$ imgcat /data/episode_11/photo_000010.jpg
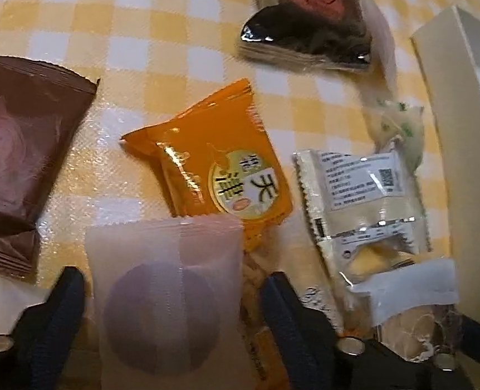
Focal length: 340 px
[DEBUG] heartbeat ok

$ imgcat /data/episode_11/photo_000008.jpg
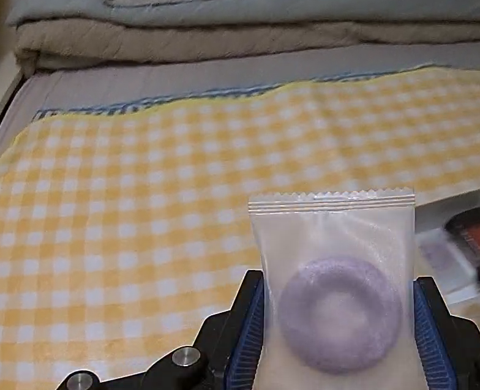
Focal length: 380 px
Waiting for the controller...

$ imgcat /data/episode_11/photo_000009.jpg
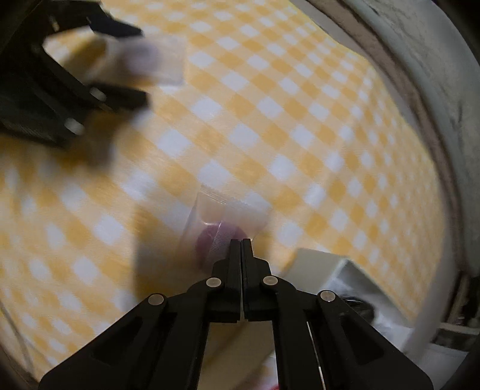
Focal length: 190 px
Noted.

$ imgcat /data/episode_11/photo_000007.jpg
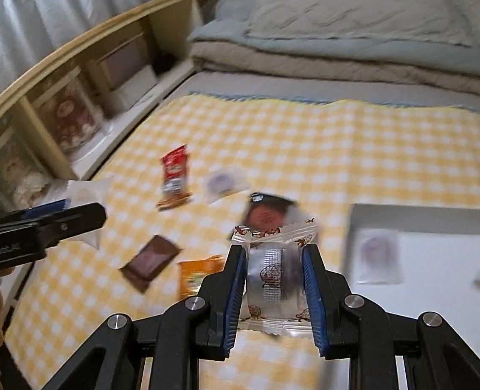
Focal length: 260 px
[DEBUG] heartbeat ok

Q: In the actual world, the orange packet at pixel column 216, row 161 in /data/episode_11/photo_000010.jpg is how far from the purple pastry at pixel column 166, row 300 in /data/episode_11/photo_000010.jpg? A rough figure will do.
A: 5 cm
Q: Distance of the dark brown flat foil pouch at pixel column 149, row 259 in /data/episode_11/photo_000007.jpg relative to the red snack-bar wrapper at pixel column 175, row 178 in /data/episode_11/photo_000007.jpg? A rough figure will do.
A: 15 cm
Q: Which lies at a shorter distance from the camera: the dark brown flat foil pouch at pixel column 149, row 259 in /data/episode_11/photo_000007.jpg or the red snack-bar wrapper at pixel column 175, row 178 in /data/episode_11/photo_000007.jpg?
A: the dark brown flat foil pouch
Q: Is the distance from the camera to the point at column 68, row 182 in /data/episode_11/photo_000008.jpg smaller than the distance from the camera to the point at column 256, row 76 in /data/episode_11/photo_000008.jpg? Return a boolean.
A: true
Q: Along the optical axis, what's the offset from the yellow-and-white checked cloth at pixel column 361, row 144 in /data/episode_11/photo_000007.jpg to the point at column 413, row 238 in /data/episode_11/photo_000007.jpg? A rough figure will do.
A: -13 cm
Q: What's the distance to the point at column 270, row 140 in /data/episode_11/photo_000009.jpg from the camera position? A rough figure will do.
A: 13 cm
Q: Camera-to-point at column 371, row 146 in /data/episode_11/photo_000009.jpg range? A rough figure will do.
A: 16 cm
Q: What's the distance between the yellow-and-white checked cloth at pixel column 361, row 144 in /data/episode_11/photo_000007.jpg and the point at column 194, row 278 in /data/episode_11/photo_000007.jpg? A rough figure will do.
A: 34 cm
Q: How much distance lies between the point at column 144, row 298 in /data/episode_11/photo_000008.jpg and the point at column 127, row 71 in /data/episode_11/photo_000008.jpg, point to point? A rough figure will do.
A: 46 cm
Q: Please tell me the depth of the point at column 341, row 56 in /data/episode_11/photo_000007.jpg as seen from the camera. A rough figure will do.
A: 59 cm
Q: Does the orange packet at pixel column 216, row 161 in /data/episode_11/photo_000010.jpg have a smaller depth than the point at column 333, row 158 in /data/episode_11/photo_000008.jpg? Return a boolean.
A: true
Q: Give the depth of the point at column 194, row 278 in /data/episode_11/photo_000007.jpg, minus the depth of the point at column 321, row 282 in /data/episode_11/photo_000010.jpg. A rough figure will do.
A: 16 cm
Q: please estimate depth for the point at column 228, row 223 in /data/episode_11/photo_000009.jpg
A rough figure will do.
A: 12 cm
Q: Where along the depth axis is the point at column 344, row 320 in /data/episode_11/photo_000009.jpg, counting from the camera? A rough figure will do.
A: 5 cm
